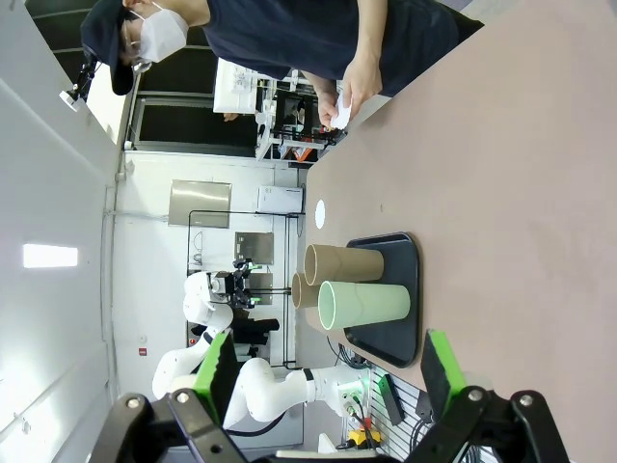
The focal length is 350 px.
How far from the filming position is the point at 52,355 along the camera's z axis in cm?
245.4

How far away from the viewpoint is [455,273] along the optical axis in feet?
1.70

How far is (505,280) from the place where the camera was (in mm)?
412

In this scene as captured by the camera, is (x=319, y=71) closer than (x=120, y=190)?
Yes

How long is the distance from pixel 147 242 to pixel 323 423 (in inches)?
125.13

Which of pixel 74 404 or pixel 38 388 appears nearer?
pixel 38 388

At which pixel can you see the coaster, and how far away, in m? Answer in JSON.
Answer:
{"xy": [320, 214], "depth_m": 1.159}

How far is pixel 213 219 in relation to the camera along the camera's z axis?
447.0 centimetres

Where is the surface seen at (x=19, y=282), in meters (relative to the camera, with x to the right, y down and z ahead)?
(-2.301, 0.309, 2.036)

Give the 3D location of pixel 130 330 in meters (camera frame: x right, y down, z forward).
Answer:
(-2.398, 1.164, 4.101)

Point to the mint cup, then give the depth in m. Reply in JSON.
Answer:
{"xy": [364, 304], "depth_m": 0.595}

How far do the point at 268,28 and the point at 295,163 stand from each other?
3446mm

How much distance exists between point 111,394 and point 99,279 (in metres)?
1.55

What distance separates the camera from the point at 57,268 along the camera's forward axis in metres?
2.69

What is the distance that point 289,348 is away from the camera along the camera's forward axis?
460.9 centimetres

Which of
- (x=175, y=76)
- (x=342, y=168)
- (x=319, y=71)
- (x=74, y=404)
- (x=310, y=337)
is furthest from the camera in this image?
(x=175, y=76)

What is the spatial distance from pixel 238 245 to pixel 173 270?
94.0 cm

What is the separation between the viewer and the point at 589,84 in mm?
267

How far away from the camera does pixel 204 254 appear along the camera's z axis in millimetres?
4414
